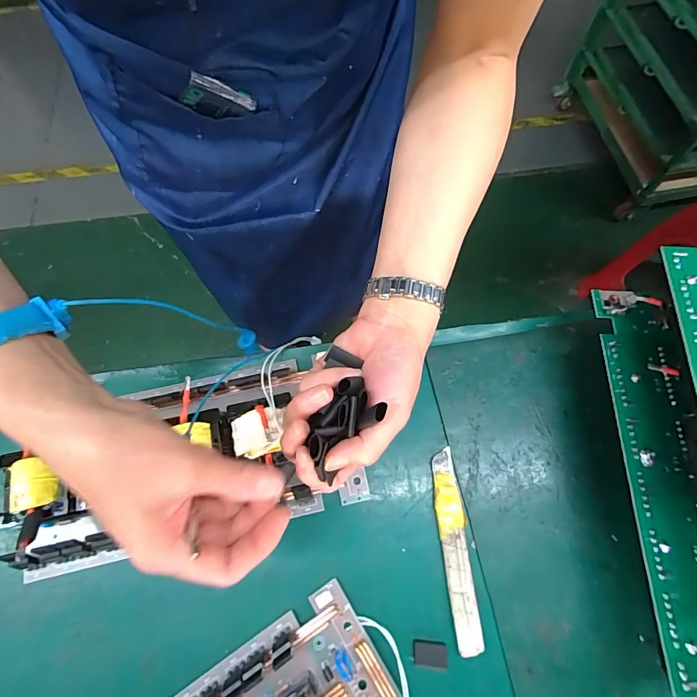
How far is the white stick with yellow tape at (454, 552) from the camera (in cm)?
33.2
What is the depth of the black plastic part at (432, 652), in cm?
30.7
